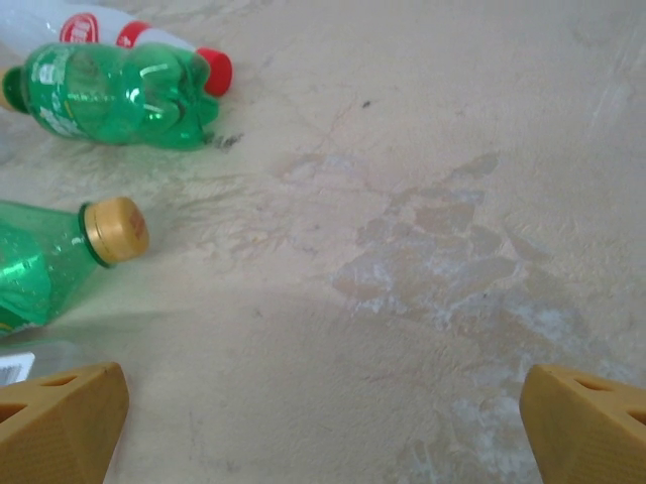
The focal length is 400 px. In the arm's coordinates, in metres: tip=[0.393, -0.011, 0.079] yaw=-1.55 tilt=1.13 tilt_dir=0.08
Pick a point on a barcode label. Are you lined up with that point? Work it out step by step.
Barcode label: pixel (16, 365)
Spot straight below the gripper: (348, 441)
Offset right in the picture ≈ -0.113 m
Offset up in the picture ≈ 0.018 m
Picture right, in the arm's axes = (cos(yaw), sin(yaw)) = (cos(-1.55), sin(-1.55)) = (0.021, -1.000)
Picture up, in the arm's axes = (-sin(yaw), cos(yaw)) = (1.000, 0.021)
Move = offset right × picture right + offset up × picture up = -0.113 × (0.021, -1.000) + 0.018 × (1.000, 0.021) = (0.016, 0.113) m
Goal = tip + move = (0.393, -0.011) + (0.016, 0.113) = (0.409, 0.102) m
Distance to move = √(0.016² + 0.113²) = 0.114 m
Lined up (within 0.02 m)? 0.114 ≥ 0.02, so no
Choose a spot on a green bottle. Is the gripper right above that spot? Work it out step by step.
Green bottle: pixel (108, 95)
Spot straight below the gripper: (348, 441)
Offset right in the picture ≈ -0.128 m
Offset up in the picture ≈ 0.174 m
Picture right, in the arm's axes = (cos(yaw), sin(yaw)) = (cos(-1.55), sin(-1.55)) = (0.021, -1.000)
Picture up, in the arm's axes = (-sin(yaw), cos(yaw)) = (1.000, 0.021)
Move = offset right × picture right + offset up × picture up = -0.128 × (0.021, -1.000) + 0.174 × (1.000, 0.021) = (0.171, 0.132) m
Goal = tip + move = (0.393, -0.011) + (0.171, 0.132) = (0.564, 0.121) m
Distance to move = √(0.171² + 0.132²) = 0.216 m
Lined up (within 0.02 m)? 0.216 ≥ 0.02, so no
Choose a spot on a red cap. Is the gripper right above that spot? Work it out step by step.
Red cap: pixel (220, 78)
Spot straight below the gripper: (348, 441)
Offset right in the picture ≈ -0.081 m
Offset up in the picture ≈ 0.233 m
Picture right, in the arm's axes = (cos(yaw), sin(yaw)) = (cos(-1.55), sin(-1.55)) = (0.021, -1.000)
Picture up, in the arm's axes = (-sin(yaw), cos(yaw)) = (1.000, 0.021)
Move = offset right × picture right + offset up × picture up = -0.081 × (0.021, -1.000) + 0.233 × (1.000, 0.021) = (0.231, 0.086) m
Goal = tip + move = (0.393, -0.011) + (0.231, 0.086) = (0.624, 0.075) m
Distance to move = √(0.231² + 0.086²) = 0.246 m
Lined up (within 0.02 m)? 0.246 ≥ 0.02, so no
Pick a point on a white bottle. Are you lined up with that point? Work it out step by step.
White bottle: pixel (32, 24)
Spot straight below the gripper: (348, 441)
Offset right in the picture ≈ -0.231 m
Offset up in the picture ≈ 0.289 m
Picture right, in the arm's axes = (cos(yaw), sin(yaw)) = (cos(-1.55), sin(-1.55)) = (0.021, -1.000)
Picture up, in the arm's axes = (-sin(yaw), cos(yaw)) = (1.000, 0.021)
Move = offset right × picture right + offset up × picture up = -0.231 × (0.021, -1.000) + 0.289 × (1.000, 0.021) = (0.284, 0.237) m
Goal = tip + move = (0.393, -0.011) + (0.284, 0.237) = (0.677, 0.226) m
Distance to move = √(0.284² + 0.237²) = 0.370 m
Lined up (within 0.02 m)? 0.370 ≥ 0.02, so no
